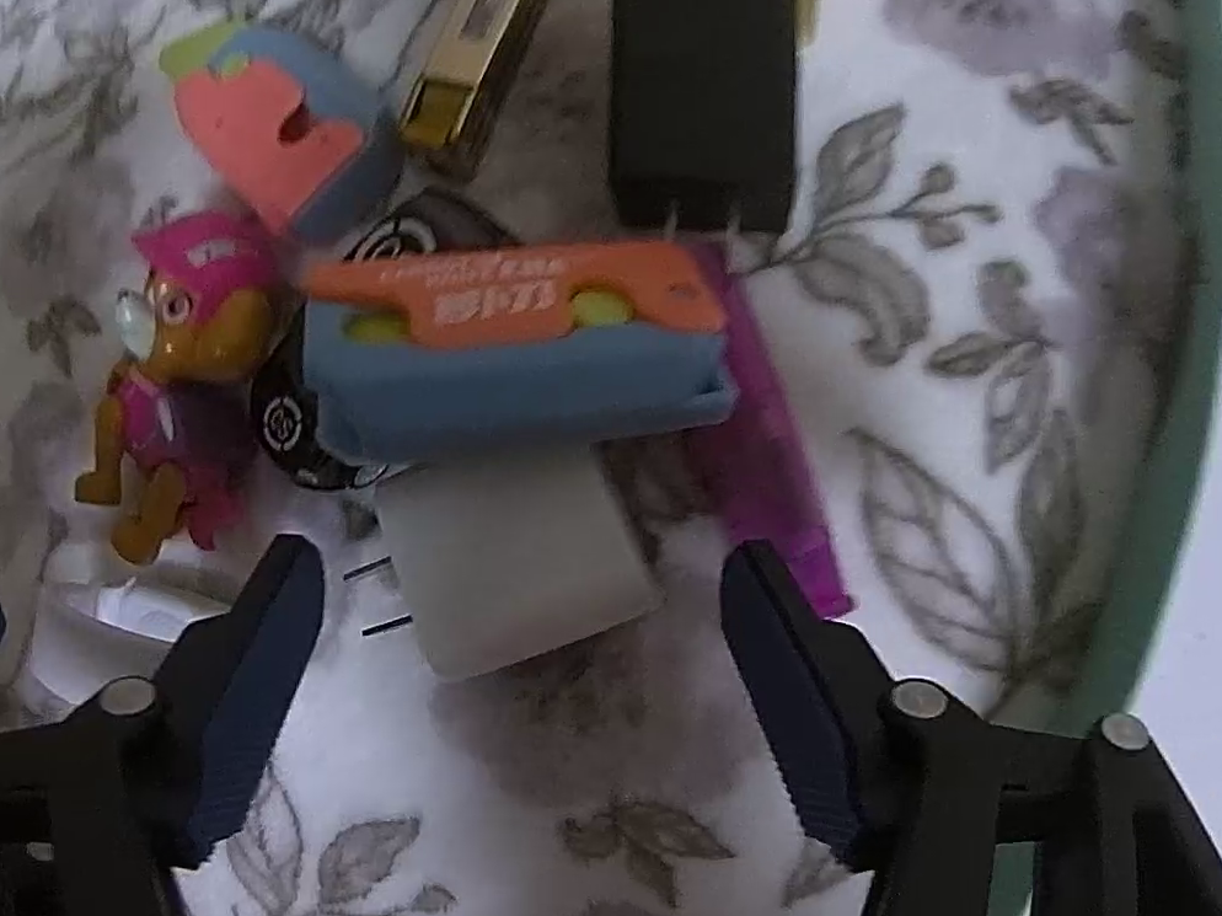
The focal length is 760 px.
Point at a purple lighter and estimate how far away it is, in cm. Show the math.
Location: (750, 460)
Edges: (690, 456), (792, 420)
Span in the image = √((792 - 690)² + (456 - 420)²) = 108 px
Physical span ≈ 2.1 cm
Distance = focal length · physical span / span in the image = 760 · 2.1 / 108 = 14.8 cm
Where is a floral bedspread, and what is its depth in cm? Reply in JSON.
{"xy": [559, 866], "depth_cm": 13.3}
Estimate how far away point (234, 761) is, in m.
0.076
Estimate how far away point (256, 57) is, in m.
0.191
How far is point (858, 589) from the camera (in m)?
0.136
